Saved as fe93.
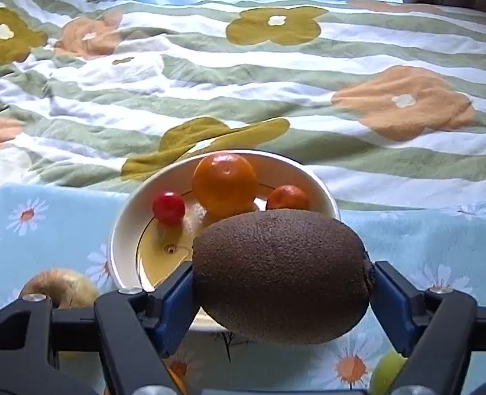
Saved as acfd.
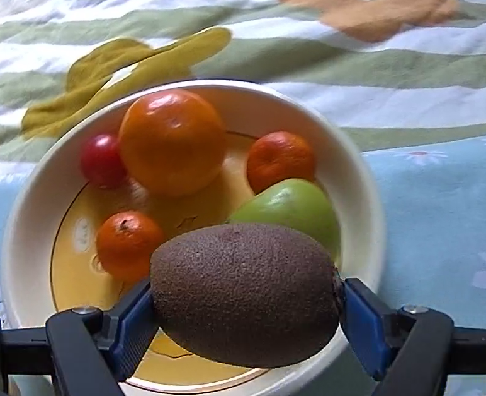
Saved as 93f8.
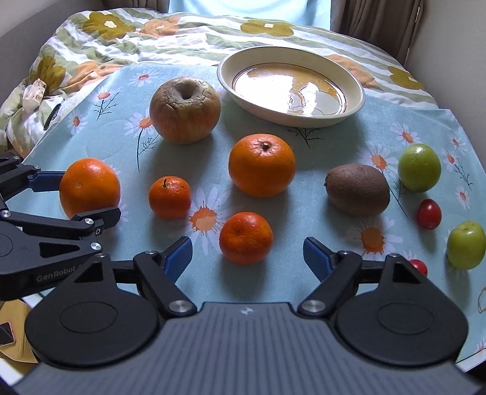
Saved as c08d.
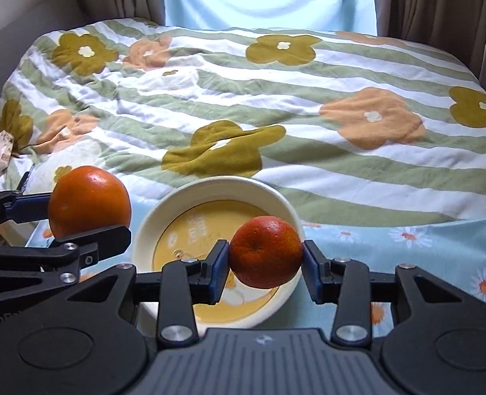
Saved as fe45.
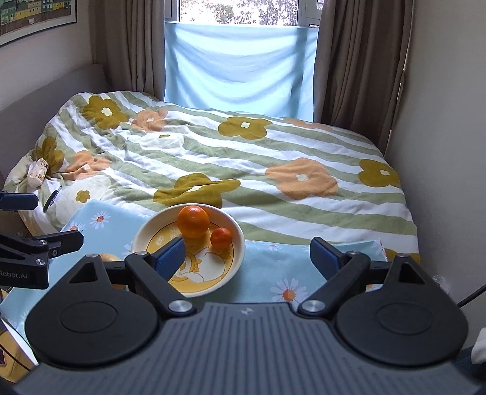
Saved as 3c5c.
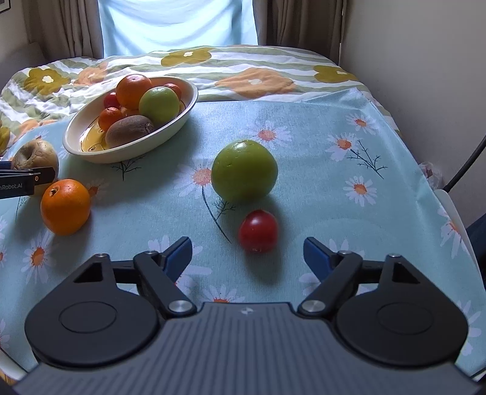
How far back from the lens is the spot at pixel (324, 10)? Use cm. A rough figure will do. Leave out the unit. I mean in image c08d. 121
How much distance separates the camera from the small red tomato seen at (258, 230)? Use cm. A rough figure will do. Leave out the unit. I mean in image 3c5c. 16
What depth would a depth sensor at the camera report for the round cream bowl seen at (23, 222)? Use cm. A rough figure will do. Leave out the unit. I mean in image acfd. 24
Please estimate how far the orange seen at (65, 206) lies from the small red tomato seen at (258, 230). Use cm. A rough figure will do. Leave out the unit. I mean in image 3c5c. 17
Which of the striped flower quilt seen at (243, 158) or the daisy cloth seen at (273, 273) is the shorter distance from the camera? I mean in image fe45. daisy cloth
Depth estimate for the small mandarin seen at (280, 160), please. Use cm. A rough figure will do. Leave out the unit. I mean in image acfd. 24
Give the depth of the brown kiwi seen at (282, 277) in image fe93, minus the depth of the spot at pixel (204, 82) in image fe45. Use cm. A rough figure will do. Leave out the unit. -141
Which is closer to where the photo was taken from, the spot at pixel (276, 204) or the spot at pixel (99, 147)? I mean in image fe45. spot at pixel (276, 204)
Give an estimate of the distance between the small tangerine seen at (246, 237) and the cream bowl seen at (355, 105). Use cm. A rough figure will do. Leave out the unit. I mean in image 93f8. 22
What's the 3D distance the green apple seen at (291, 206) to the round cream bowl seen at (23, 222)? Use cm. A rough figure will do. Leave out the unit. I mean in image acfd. 15
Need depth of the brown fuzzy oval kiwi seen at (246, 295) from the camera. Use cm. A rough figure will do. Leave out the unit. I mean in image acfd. 12
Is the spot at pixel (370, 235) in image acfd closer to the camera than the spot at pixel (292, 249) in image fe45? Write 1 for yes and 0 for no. 1
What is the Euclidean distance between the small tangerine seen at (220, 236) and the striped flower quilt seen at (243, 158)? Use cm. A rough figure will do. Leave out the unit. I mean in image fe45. 62
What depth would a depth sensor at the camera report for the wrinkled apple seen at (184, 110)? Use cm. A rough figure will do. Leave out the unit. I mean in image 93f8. 19
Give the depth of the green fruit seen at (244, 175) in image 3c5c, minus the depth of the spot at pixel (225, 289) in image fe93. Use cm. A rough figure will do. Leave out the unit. 5
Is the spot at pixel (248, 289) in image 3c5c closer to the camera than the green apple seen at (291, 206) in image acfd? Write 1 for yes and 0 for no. 1
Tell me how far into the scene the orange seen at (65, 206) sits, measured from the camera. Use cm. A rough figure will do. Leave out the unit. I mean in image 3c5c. 15
